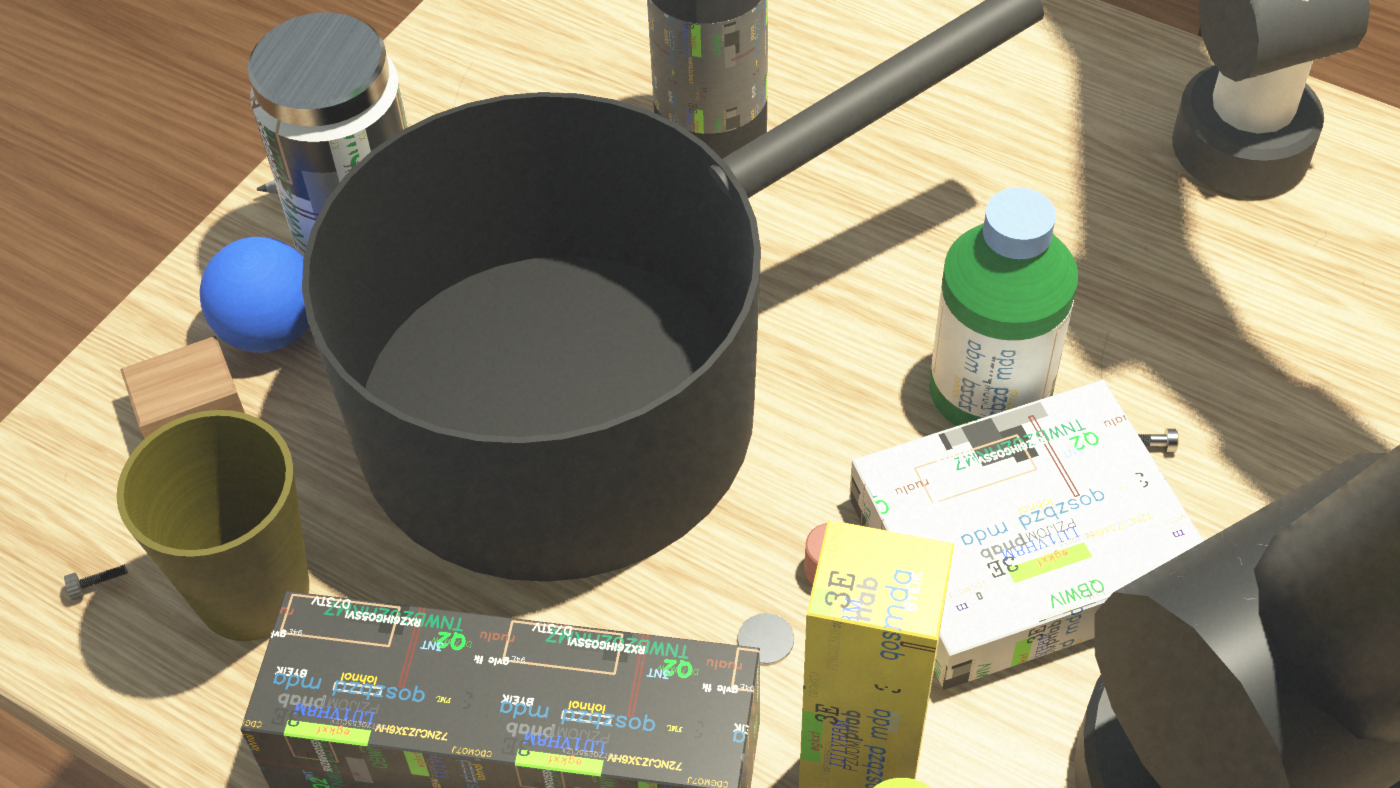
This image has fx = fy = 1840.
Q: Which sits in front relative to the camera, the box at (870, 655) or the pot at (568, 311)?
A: The box, I think.
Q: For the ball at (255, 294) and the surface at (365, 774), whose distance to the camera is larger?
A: Farther: the ball at (255, 294)
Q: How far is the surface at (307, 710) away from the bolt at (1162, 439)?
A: About 16.2 inches, straight-line.
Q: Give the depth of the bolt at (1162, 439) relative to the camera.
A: I'd say 34.0 inches.
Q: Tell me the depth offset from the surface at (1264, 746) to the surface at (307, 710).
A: Around 4.4 inches deeper.
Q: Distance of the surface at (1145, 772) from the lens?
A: 29.0 inches.
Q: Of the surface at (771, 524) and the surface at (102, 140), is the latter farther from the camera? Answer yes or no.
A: yes
